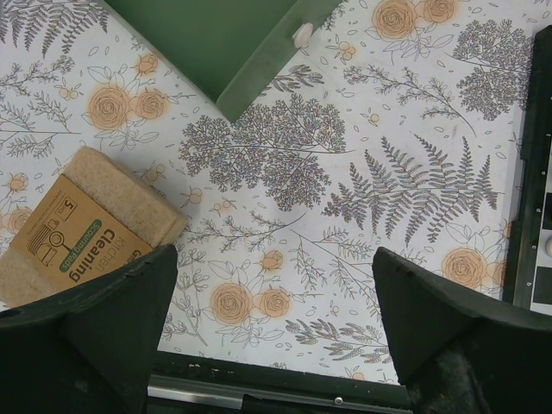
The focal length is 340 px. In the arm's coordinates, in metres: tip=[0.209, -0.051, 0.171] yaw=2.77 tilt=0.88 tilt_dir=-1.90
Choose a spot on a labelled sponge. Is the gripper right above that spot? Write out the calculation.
Labelled sponge: pixel (108, 183)
Going straight down, the gripper lands at: (284, 233)
Offset right in the picture: about -0.140 m
Offset up in the picture: about 0.041 m
Picture right, in the arm's axes = (cos(yaw), sin(yaw)) = (cos(2.77), sin(2.77)) = (-0.932, 0.363)
Picture up, in the arm's axes = (-sin(yaw), cos(yaw)) = (-0.363, -0.932)
Move = offset right * picture right + offset up * picture up = -0.140 * (-0.932, 0.363) + 0.041 * (-0.363, -0.932) = (0.116, -0.089) m
New position = tip + move = (0.209, -0.051) + (0.116, -0.089) = (0.325, -0.140) m
Length of the move = sqrt(0.116^2 + (-0.089)^2) = 0.146 m
Lined up (within 0.02 m)? 0.146 >= 0.02, so no
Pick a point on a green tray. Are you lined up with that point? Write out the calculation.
Green tray: pixel (230, 47)
Going straight down, the gripper lands at: (284, 233)
Offset right in the picture: about -0.051 m
Offset up in the picture: about 0.173 m
Picture right, in the arm's axes = (cos(yaw), sin(yaw)) = (cos(2.77), sin(2.77)) = (-0.932, 0.363)
Picture up, in the arm's axes = (-sin(yaw), cos(yaw)) = (-0.363, -0.932)
Move = offset right * picture right + offset up * picture up = -0.051 * (-0.932, 0.363) + 0.173 * (-0.363, -0.932) = (-0.015, -0.180) m
New position = tip + move = (0.209, -0.051) + (-0.015, -0.180) = (0.194, -0.231) m
Length of the move = sqrt((-0.015)^2 + (-0.180)^2) = 0.181 m
Lined up (within 0.02 m)? 0.181 >= 0.02, so no
